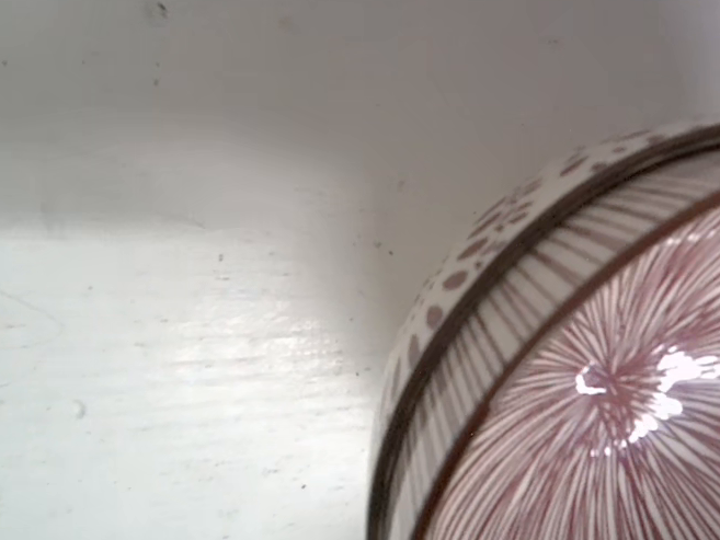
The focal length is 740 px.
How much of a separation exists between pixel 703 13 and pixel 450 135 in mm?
58

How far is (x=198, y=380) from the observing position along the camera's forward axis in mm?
160

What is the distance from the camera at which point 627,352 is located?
14.2cm

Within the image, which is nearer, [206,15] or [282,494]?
[206,15]

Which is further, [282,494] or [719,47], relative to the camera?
[282,494]

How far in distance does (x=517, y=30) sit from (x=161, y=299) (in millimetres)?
87

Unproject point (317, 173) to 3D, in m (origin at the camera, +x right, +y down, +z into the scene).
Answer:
(-0.008, -0.018, 0.147)

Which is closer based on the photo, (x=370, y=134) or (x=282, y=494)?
(x=370, y=134)

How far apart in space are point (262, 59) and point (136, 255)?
4.3cm

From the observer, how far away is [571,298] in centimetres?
7.9

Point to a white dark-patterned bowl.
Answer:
(472, 255)

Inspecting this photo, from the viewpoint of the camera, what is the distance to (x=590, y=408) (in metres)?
0.144

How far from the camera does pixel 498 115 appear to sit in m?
0.148

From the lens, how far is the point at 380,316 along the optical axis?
6.34 inches

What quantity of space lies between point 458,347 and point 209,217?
0.233ft

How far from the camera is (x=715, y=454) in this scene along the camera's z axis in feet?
0.484

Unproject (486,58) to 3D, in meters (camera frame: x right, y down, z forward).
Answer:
(0.025, -0.039, 0.144)

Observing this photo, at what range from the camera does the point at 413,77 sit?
143 millimetres
